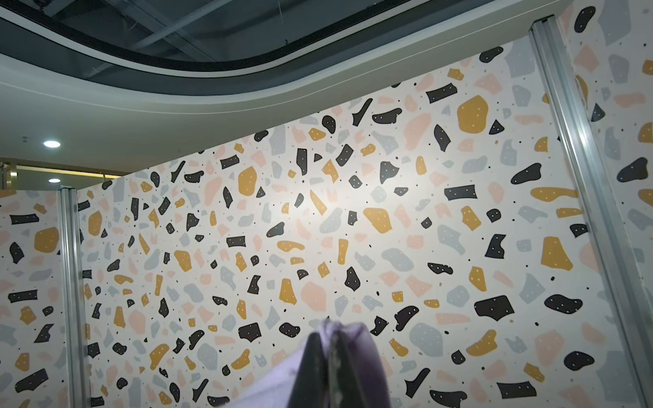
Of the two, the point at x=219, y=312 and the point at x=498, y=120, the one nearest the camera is the point at x=498, y=120.
